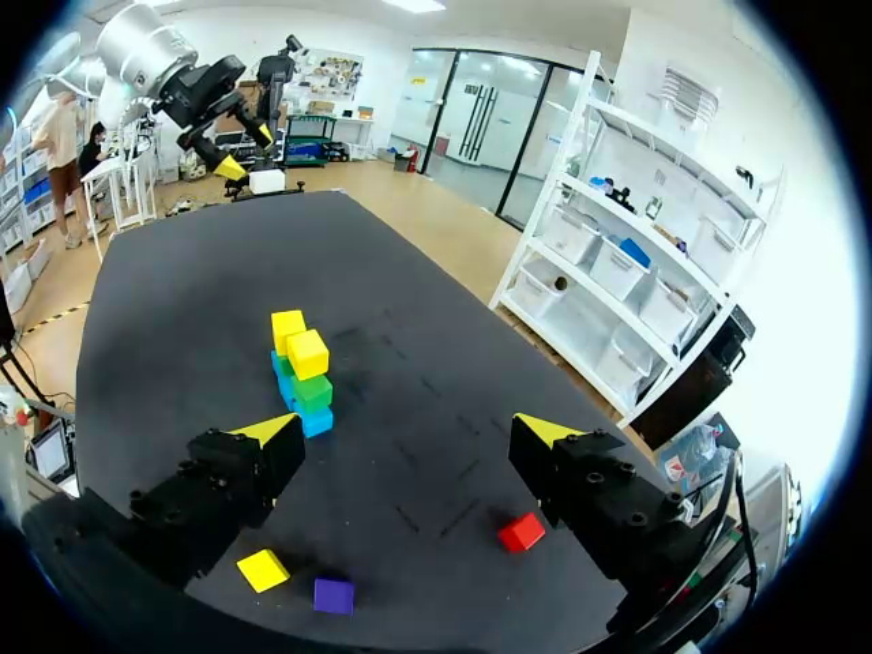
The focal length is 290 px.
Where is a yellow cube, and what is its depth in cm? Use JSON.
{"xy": [307, 350], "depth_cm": 23.6}
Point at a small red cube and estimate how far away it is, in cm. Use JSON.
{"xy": [522, 534], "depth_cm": 20.2}
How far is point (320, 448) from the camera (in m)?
0.256
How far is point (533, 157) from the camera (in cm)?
263.7
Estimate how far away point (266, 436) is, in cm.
8.0
